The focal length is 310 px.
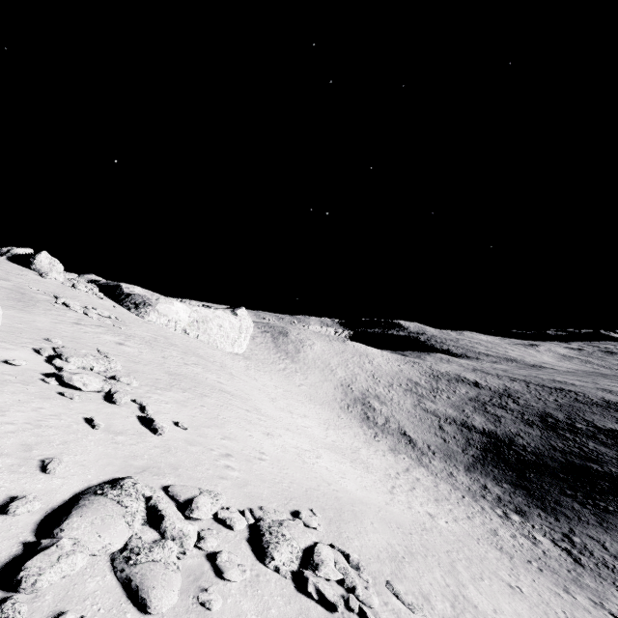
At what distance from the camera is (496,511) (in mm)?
30344

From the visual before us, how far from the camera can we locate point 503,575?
17.8 m

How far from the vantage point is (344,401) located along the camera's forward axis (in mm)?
53312

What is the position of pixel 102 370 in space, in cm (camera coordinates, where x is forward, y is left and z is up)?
(1546, 1032, -307)

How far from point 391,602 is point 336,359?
203 ft

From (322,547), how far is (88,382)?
36.4 feet

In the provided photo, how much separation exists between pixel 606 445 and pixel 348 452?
4307 centimetres

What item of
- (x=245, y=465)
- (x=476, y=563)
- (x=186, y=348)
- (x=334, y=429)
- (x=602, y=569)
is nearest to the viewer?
(x=245, y=465)

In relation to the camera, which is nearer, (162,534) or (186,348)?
(162,534)

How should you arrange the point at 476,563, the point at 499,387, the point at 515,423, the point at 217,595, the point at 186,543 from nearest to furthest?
1. the point at 217,595
2. the point at 186,543
3. the point at 476,563
4. the point at 515,423
5. the point at 499,387

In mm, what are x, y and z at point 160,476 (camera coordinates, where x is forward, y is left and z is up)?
(10125, 4857, -5490)

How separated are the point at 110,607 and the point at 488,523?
3163 centimetres

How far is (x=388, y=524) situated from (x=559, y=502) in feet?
92.1

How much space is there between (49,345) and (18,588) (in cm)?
1410

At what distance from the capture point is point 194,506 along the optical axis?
9086 mm

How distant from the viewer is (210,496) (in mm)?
10039

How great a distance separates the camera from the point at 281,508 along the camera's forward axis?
12383mm

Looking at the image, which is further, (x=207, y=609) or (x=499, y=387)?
(x=499, y=387)

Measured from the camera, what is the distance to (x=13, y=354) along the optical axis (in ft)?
42.3

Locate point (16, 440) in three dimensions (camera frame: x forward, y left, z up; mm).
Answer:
(8352, 7895, -3562)

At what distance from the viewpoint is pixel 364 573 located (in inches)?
419

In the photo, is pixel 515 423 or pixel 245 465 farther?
pixel 515 423

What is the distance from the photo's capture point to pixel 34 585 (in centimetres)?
503
